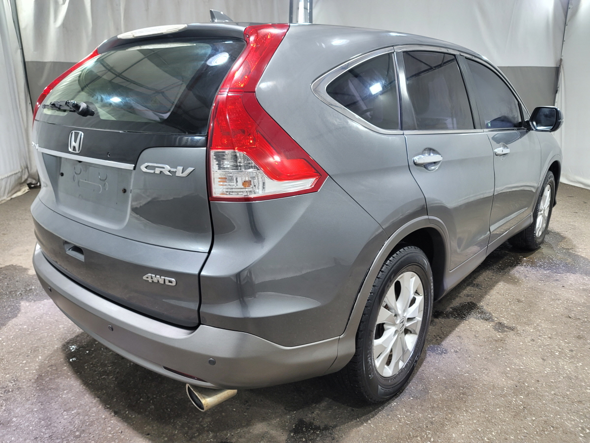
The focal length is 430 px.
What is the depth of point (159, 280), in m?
1.30
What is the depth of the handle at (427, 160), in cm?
171.5
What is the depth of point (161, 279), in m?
1.30
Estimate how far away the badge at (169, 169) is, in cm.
126.6
